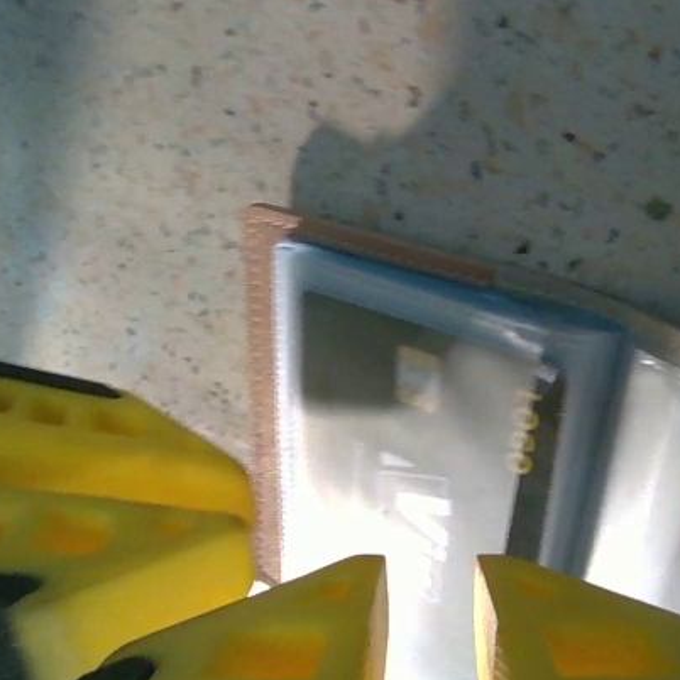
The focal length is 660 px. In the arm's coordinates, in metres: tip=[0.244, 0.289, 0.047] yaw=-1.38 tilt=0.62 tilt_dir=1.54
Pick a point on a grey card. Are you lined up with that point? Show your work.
Grey card: at (418, 437)
Spot straight below the gripper: (510, 509)
Gap right in the image ≈ -0.018 m
Gap up in the image ≈ 0.009 m
Image right, in the arm's axes = (cos(yaw), sin(yaw)) = (cos(-1.38), sin(-1.38)) = (0.190, -0.982)
Image up, in the arm's axes = (-sin(yaw), cos(yaw)) = (0.982, 0.190)
Move = gap right × image right + gap up × image up = -0.018 × (0.190, -0.982) + 0.009 × (0.982, 0.190) = (0.005, 0.019) m
New position = tip + move = (0.244, 0.289) + (0.005, 0.019) = (0.249, 0.308) m
Length of the move = √(0.005² + 0.019²) = 0.01965 m
Lined up (within 0.02 m)? 0.01965 < 0.02, so yes
